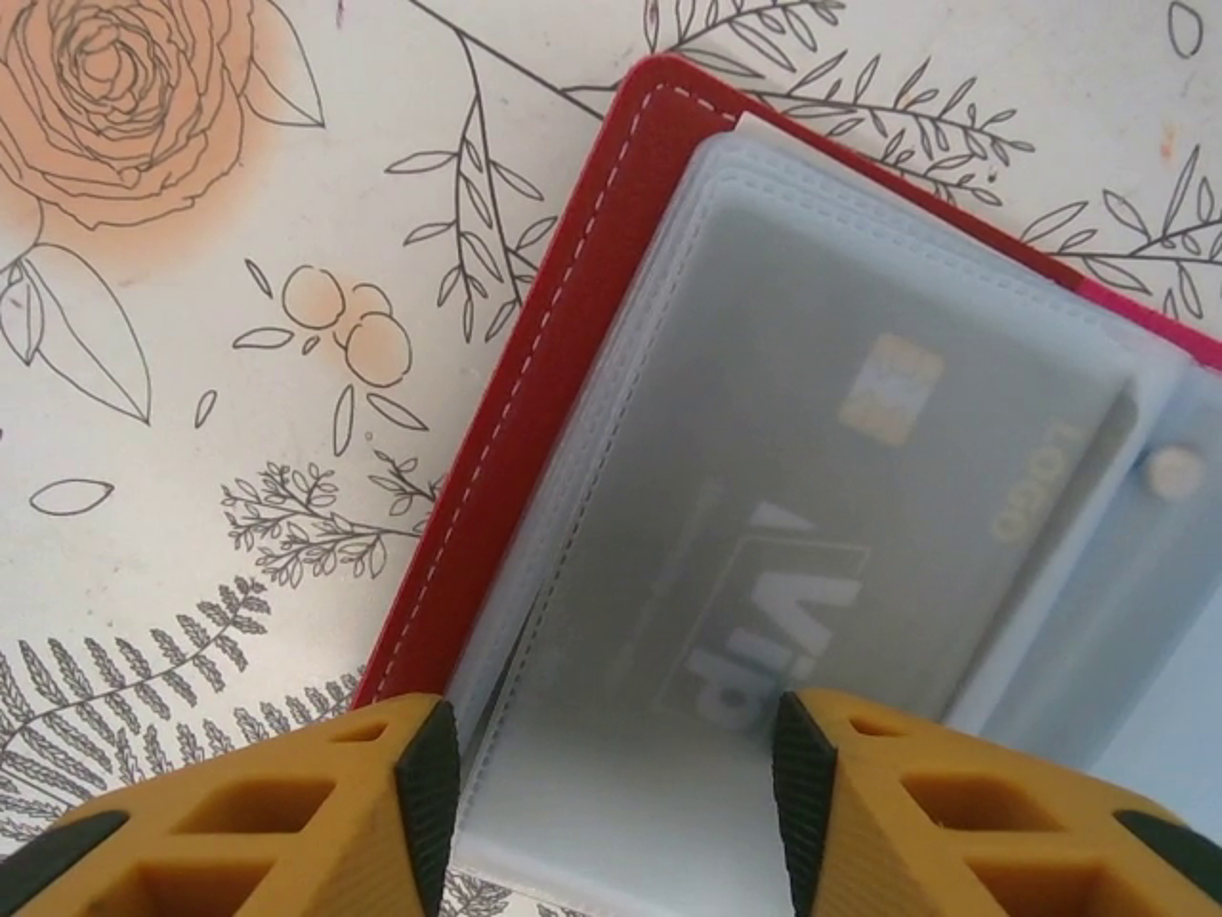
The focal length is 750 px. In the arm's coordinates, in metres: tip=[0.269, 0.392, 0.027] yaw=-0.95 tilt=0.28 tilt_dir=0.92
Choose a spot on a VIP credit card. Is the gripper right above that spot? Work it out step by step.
VIP credit card: at (821, 535)
Going straight down, the gripper lands at: (620, 716)
Gap right in the image ≈ 0.024 m
Gap up in the image ≈ 0.025 m
Image right, in the arm's axes = (cos(yaw), sin(yaw)) = (cos(-0.95), sin(-0.95)) = (0.582, -0.813)
Image up, in the arm's axes = (-sin(yaw), cos(yaw)) = (0.813, 0.582)
Move = gap right × image right + gap up × image up = 0.024 × (0.582, -0.813) + 0.025 × (0.813, 0.582) = (0.034, -0.005) m
Goal = tip + move = (0.269, 0.392) + (0.034, -0.005) = (0.303, 0.387) m
Length of the move = √(0.034² + (-0.005)²) = 0.034 m
Lined up (within 0.02 m)? 0.034 ≥ 0.02, so no
